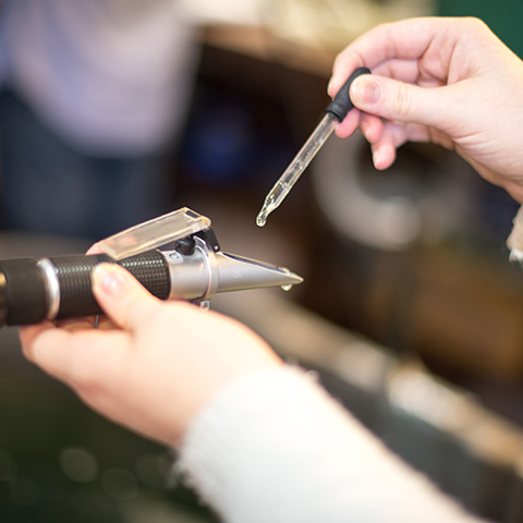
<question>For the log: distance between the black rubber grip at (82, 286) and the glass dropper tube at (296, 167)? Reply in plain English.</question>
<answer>The estimated distance from the glass dropper tube at (296, 167) to the black rubber grip at (82, 286) is 13 cm.</answer>
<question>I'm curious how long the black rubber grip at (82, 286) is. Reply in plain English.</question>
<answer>End to end, the black rubber grip at (82, 286) spans about 5 cm.</answer>
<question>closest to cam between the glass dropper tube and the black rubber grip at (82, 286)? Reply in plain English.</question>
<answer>Of the glass dropper tube and the black rubber grip at (82, 286), the shallower in depth is the black rubber grip.</answer>
